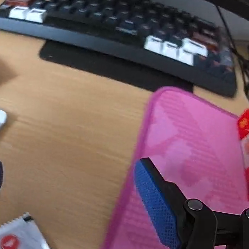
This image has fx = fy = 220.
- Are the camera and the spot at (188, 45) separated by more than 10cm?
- yes
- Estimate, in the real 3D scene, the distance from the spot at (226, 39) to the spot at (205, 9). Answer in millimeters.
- 69mm
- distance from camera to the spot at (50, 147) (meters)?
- 0.160m
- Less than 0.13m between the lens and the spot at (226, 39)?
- no
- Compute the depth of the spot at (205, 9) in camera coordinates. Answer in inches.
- 11.2in
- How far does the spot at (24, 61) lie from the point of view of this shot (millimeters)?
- 200mm
